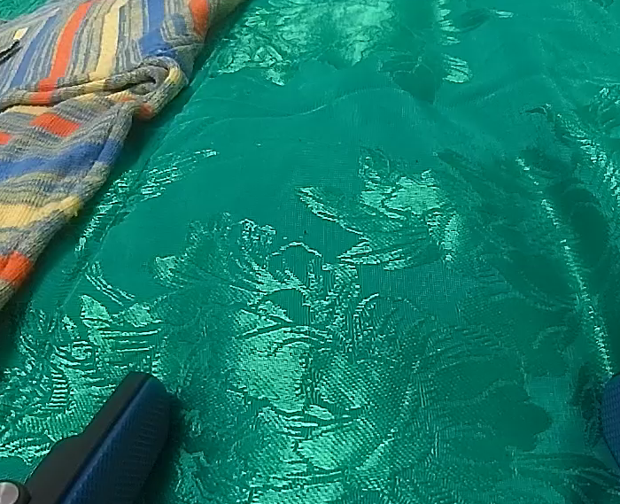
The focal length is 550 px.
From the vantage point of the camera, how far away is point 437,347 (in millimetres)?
109

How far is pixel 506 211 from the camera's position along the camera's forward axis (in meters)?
0.131

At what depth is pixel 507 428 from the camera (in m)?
0.093

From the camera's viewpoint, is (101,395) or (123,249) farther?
(123,249)

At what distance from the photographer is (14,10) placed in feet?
1.483

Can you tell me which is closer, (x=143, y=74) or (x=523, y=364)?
(x=523, y=364)

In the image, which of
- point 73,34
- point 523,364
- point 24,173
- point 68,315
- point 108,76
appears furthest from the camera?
point 73,34

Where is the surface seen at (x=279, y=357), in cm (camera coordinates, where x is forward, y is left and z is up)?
(11.5, 0.7, -2.2)

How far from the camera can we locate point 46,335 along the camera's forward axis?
13.3 centimetres

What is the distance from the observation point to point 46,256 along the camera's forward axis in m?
0.156

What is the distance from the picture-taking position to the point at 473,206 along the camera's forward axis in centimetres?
13.5

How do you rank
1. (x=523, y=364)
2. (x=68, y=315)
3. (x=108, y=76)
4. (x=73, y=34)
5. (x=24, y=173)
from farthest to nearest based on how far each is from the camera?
(x=73, y=34), (x=108, y=76), (x=24, y=173), (x=68, y=315), (x=523, y=364)

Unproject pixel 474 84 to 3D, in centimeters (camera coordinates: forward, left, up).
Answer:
(17.7, -5.6, 5.8)

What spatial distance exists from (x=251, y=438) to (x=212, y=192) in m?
0.082

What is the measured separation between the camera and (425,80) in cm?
18.6

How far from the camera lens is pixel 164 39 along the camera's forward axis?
0.240 m

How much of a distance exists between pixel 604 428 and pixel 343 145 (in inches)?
4.39

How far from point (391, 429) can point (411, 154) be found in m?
0.085

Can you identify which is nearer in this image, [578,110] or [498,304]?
[498,304]

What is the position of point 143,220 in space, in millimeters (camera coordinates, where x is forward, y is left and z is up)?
(158, 50, 9)

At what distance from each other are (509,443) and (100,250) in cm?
12.1

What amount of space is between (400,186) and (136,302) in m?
0.076

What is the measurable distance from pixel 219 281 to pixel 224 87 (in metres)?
0.107
